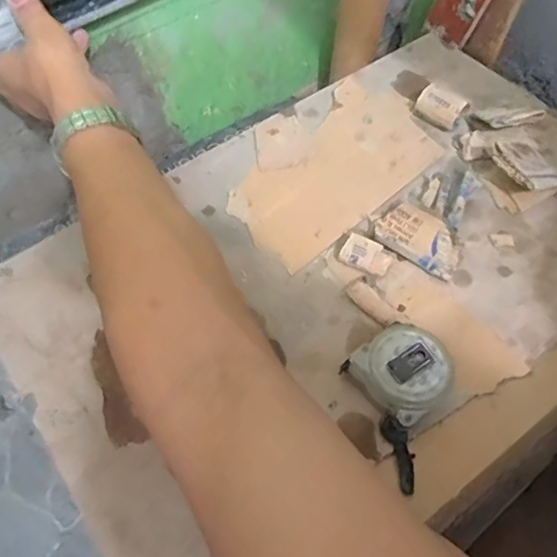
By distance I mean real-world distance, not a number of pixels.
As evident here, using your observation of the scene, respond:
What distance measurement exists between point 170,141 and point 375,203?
339mm

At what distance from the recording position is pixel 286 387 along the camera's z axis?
254mm

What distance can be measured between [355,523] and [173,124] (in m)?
0.579

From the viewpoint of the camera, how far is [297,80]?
738 mm

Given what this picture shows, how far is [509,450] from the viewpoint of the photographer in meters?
0.375

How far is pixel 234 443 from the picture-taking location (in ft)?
0.734

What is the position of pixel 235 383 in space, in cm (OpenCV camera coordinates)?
(-2.1, 5.1, 25.1)

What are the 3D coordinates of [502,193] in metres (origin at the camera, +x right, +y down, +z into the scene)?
(0.210, -0.079, 0.484)

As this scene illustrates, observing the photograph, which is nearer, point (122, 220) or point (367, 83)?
point (122, 220)

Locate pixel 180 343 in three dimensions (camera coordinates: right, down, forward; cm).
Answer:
(-5.0, 3.4, 26.5)

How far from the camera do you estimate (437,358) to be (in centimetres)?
36.7

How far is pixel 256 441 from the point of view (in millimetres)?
223

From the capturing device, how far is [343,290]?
431 millimetres

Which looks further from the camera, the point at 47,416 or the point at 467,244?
the point at 467,244

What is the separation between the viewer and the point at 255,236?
1.521 ft

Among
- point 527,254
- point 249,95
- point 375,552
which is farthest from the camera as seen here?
point 249,95

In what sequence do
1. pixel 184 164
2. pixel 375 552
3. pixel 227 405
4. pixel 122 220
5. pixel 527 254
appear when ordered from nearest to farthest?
pixel 375 552
pixel 227 405
pixel 122 220
pixel 527 254
pixel 184 164

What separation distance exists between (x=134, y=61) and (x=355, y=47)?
26.4cm

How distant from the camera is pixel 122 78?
1.896ft

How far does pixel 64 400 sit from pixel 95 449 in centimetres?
4.8

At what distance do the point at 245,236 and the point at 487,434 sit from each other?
25.2 centimetres

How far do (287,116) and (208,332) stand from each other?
0.341m

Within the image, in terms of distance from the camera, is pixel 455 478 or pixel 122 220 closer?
pixel 122 220
